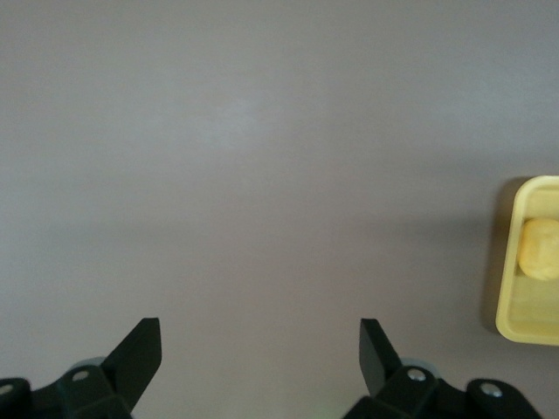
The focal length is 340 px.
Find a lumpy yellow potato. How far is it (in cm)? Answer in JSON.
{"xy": [538, 249], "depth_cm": 48.6}
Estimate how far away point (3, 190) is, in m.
0.66
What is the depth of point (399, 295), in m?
0.57
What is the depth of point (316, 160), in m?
0.55
